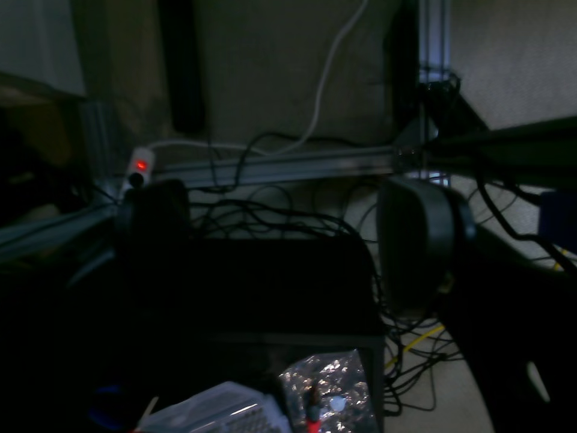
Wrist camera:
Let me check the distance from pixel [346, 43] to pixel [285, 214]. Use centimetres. They're about 40.0 centimetres apart.
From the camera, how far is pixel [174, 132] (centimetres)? The depth is 74.7 centimetres.
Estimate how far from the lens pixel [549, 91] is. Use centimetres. Roughly 64.2 centimetres from the viewpoint.
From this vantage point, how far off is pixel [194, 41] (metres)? Depth: 0.715 metres.
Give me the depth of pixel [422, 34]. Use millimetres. Its depth is about 637 millimetres.
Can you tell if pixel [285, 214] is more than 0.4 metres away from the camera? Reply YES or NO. YES
